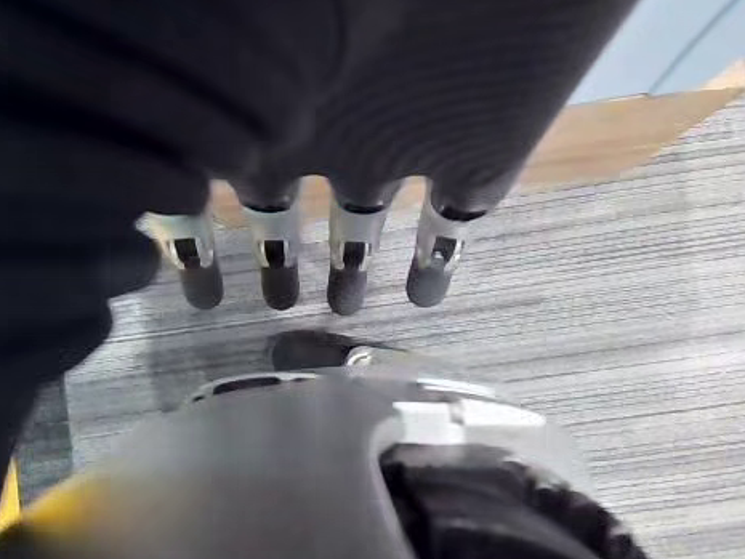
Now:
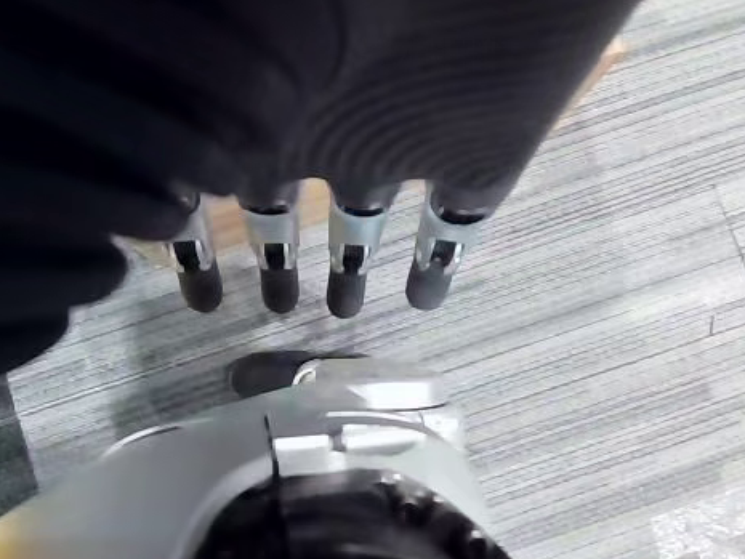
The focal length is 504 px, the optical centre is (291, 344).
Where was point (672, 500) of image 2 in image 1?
[695, 558]
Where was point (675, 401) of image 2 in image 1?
[719, 458]
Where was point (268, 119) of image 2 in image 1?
on the gripper
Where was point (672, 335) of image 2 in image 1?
[730, 390]
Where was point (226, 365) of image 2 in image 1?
[268, 337]
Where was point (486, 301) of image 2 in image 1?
[543, 321]
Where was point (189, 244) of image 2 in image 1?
on the gripper
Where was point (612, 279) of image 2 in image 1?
[680, 322]
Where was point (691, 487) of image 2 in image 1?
[717, 549]
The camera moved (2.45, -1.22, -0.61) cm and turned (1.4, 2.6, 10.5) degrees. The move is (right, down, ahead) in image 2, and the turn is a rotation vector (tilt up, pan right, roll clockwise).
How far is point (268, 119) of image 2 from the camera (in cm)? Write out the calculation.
Match in image 1: it moves with the camera, so can't triangulate
Depth by eye: about 8.0 cm
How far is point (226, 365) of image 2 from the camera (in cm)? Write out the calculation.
Match in image 1: (268, 337)
Lens distortion: small
Without the rotation = (268, 337) rotated by (-1.4, -2.6, -10.5) degrees = (245, 356)
Disparity in x = 245 - 226 = 19 px
Pixels from centre = 245 - 291 = -46 px
Depth = (focal length * move right - pixels from centre * move ahead) / disparity = (504 * 2.45 - (-46) * (-0.61)) / 19 = (1234.8 - 28.06) / 19 = 1206.74 / 19 = 63.5 cm
